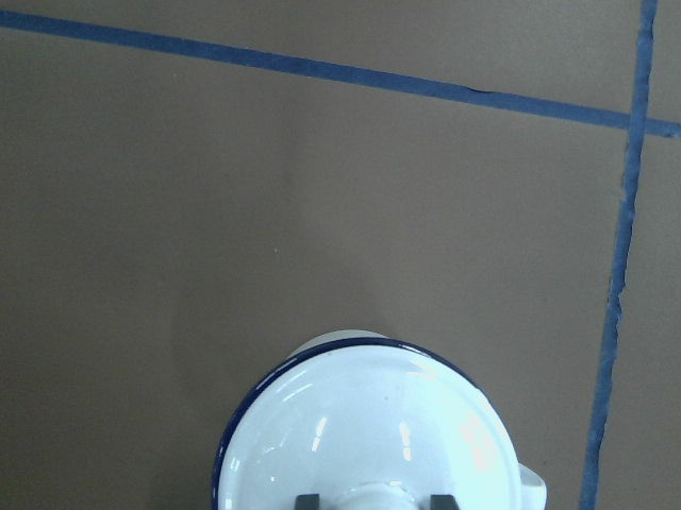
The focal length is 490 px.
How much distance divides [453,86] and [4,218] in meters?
0.267

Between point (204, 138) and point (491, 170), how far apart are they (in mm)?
166

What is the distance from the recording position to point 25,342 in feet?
0.899

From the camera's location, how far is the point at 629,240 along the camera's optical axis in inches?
11.34

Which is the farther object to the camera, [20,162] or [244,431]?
[20,162]

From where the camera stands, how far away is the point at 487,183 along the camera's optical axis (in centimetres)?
28.7

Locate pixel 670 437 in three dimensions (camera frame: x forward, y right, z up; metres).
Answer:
(0.285, 0.192, -0.105)

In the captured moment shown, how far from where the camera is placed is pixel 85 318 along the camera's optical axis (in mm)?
276

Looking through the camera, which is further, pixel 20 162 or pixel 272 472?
pixel 20 162

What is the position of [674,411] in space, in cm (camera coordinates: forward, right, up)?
(28.5, 19.4, -9.0)

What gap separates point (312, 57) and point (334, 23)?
2.4 centimetres

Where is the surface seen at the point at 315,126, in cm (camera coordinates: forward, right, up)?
(28.5, -1.4, 7.5)

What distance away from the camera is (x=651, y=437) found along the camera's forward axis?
0.933ft

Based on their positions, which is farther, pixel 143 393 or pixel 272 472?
pixel 143 393

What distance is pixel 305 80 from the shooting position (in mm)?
286

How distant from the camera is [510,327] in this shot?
0.284 meters

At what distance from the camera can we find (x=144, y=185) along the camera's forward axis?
280 mm

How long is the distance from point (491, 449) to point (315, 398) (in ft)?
0.216

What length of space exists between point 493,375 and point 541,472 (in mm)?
62

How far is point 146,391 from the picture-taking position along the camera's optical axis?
276 millimetres

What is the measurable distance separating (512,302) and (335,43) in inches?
7.16
